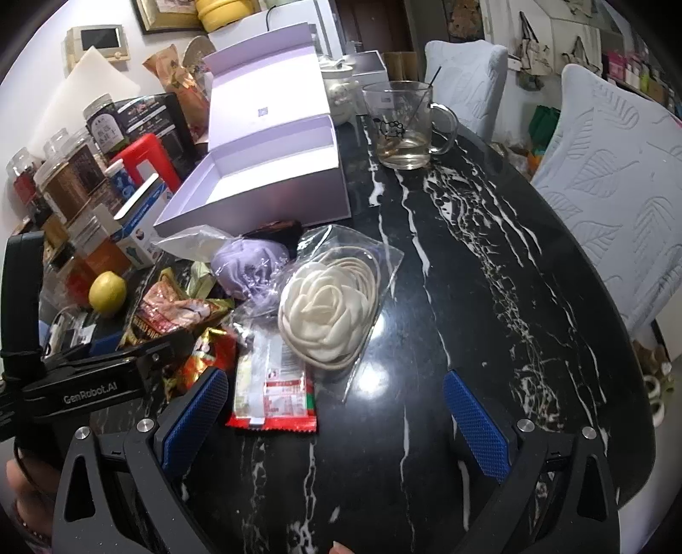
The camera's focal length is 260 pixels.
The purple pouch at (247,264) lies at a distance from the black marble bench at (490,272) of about 18.9 centimeters.
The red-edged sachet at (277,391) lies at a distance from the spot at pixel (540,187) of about 61.5 centimeters.
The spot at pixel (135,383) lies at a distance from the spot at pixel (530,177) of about 167.9 centimeters.
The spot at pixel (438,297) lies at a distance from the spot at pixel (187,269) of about 26.6 centimeters.
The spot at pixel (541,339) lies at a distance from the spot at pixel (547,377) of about 2.9 centimeters.
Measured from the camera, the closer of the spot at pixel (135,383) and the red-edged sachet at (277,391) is the spot at pixel (135,383).
